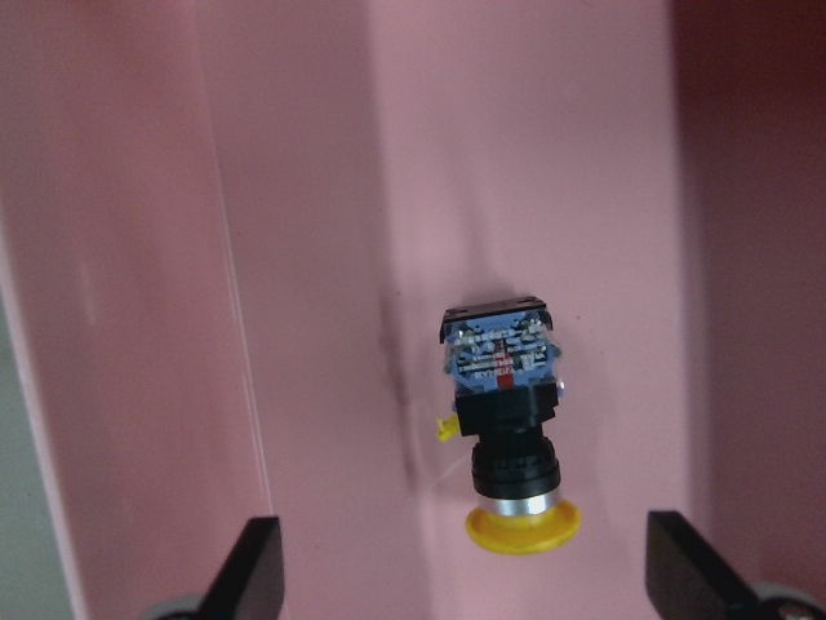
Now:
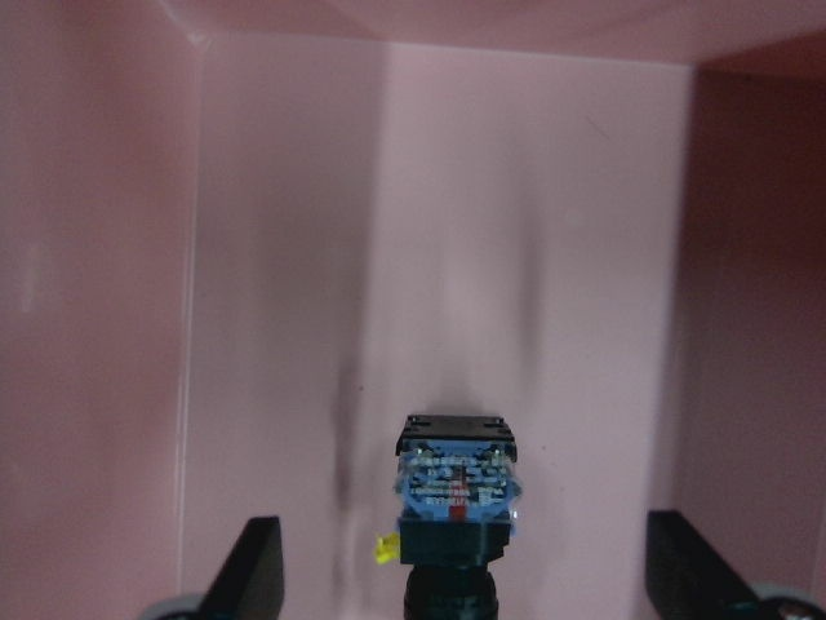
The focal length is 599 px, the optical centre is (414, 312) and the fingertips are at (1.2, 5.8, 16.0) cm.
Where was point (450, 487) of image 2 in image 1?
[495, 359]
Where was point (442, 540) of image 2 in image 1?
[495, 408]
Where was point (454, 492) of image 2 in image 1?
[499, 363]
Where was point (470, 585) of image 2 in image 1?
[529, 445]
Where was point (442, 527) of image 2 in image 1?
[493, 397]
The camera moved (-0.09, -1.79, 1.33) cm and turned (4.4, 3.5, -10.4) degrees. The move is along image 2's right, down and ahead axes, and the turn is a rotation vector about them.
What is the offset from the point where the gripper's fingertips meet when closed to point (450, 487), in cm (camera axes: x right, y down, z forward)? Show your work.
In image 1: (495, 359)
Lens distortion: small
With the camera's turn undone = (495, 359) rotated by (-4.4, -3.5, 10.4) degrees = (445, 416)
Parallax in y = 416 − 487 = -71 px
Pixels from centre = 416 − 312 = 104 px
Depth = (focal length × move down − pixels from centre × move ahead) / parallax = (599 × (-1.79) − 104 × 1.33) / (-71) = (-1072.21 − 138.32) / (-71) = -1210.53 / (-71) = 17.0 cm
Right of the camera = (x − centre x) × depth / focal length = (450 − 414) × 17.0 / 599 = 1.0 cm
Down from the camera = (y − centre y) × depth / focal length = (487 − 312) × 17.0 / 599 = 5.0 cm
Offset = (right, down, depth) − fingertips = (1.0, 5.0, 17.0) − (1.2, 5.8, 16.0) = (-0.2, -0.8, 1.0) cm
Between the fingers? maybe
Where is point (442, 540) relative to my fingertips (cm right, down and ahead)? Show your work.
In image 1: (495, 408)
Lens distortion: small
With the camera's turn undone = (495, 408) rotated by (-4.4, -3.5, 10.4) degrees = (436, 465)
Parallax in y = 465 − 540 = -75 px
Pixels from centre = 465 − 312 = 153 px
Depth = (focal length × move down − pixels from centre × move ahead) / parallax = (599 × (-1.79) − 153 × 1.33) / (-75) = (-1072.21 − 203.49) / (-75) = -1275.7 / (-75) = 17.0 cm
Right of the camera = (x − centre x) × depth / focal length = (442 − 414) × 17.0 / 599 = 0.8 cm
Down from the camera = (y − centre y) × depth / focal length = (540 − 312) × 17.0 / 599 = 6.5 cm
Offset = (right, down, depth) − fingertips = (0.8, 6.5, 17.0) − (1.2, 5.8, 16.0) = (-0.4, 0.7, 1.0) cm
Between the fingers? maybe
